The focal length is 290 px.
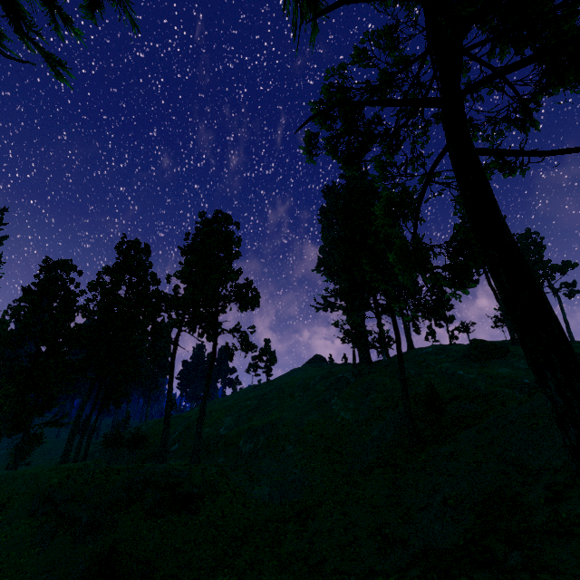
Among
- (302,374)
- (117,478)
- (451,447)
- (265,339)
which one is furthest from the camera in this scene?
(265,339)

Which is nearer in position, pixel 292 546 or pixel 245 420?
pixel 292 546

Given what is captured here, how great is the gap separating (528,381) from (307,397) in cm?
2803

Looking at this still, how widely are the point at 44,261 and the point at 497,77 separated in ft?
189

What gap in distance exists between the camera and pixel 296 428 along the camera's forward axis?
35406mm

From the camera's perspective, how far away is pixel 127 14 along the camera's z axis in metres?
11.9

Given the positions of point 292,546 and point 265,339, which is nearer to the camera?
point 292,546

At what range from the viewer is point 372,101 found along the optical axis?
664 cm

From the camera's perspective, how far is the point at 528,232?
244 feet

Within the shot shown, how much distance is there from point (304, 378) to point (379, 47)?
54236 millimetres

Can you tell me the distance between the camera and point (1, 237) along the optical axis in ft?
242

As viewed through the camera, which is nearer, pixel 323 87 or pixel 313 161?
pixel 323 87

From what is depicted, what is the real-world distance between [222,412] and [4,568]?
31480 mm

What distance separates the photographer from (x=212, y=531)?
22.4 meters

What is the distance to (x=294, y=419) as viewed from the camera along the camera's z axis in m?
38.2

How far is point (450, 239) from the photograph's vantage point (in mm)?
6703

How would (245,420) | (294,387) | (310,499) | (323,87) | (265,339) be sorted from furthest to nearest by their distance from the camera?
(265,339) > (294,387) > (245,420) > (310,499) > (323,87)

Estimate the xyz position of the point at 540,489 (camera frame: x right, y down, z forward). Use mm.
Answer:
(10477, 8355, 12125)

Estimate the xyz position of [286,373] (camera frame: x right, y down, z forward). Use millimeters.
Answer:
(-872, 23035, 79688)

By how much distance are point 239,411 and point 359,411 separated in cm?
2189

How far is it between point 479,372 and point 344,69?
40158mm

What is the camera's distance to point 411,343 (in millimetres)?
69188

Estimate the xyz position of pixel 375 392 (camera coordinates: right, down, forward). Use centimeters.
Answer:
(1128, 1354, 3819)
